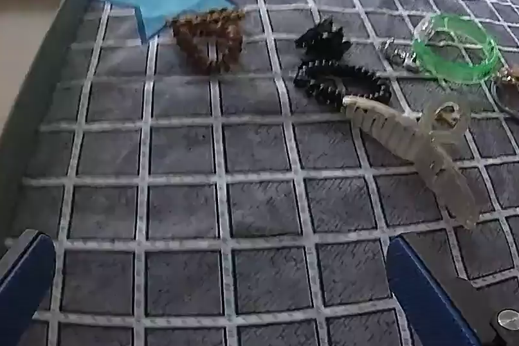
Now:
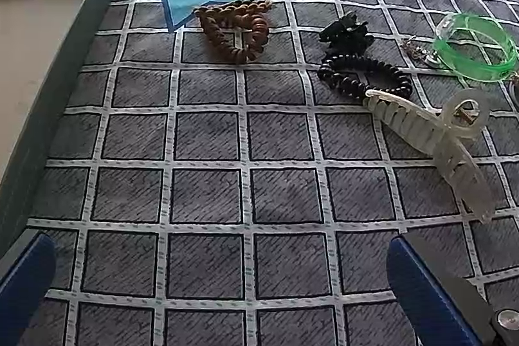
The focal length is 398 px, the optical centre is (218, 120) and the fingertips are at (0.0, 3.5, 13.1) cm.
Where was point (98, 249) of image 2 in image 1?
[76, 268]
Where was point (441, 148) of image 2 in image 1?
[422, 154]
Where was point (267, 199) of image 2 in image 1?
[245, 213]
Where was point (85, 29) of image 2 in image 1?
[58, 43]
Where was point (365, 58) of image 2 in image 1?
[342, 64]
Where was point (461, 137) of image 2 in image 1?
[442, 142]
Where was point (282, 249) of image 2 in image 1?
[261, 263]
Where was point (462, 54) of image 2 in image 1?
[442, 56]
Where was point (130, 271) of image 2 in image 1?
[108, 290]
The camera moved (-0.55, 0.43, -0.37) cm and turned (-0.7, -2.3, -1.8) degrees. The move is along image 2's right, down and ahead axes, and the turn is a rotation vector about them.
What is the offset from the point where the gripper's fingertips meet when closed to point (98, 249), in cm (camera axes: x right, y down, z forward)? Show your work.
Match in image 1: (76, 268)
Lens distortion: too large to triangulate
Estimated depth ≈ 19.1 cm
Right of the camera ≈ -6.2 cm
Down from the camera ≈ 6.6 cm
From the fingertips = (right, down, depth) - fingertips = (-6.2, 6.6, 19.1) - (0.0, 3.5, 13.1) = (-6.2, 3.1, 6.0) cm
Between the fingers? no
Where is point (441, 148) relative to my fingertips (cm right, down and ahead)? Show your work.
Match in image 1: (422, 154)
Lens distortion: too large to triangulate
Estimated depth ≈ 21.0 cm
Right of the camera ≈ 13.3 cm
Down from the camera ≈ 1.7 cm
From the fingertips = (right, down, depth) - fingertips = (13.3, 1.7, 21.0) - (0.0, 3.5, 13.1) = (13.3, -1.8, 7.9) cm
Between the fingers? no
